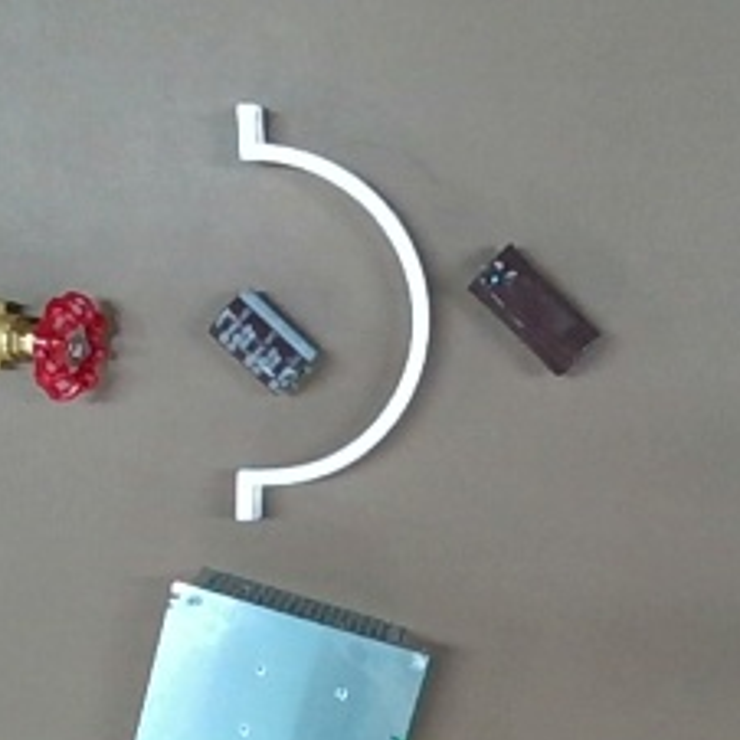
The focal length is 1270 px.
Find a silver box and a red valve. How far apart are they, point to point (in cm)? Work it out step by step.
Silver box: at (279, 695), depth ≈ 62.9 cm
Red valve: at (70, 335), depth ≈ 60.5 cm
Offset across the image ≈ 20.0 cm
Depth offset = 62.9 - 60.5 = 2.4 cm
Total distance = √(offset across the image² + depth offset²) = √(20.0² + 2.4²) = 20.1 cm
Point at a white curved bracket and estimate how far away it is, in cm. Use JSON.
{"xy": [260, 152], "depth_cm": 59.5}
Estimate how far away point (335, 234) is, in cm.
61.9
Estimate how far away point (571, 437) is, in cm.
63.0
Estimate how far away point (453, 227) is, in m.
0.615
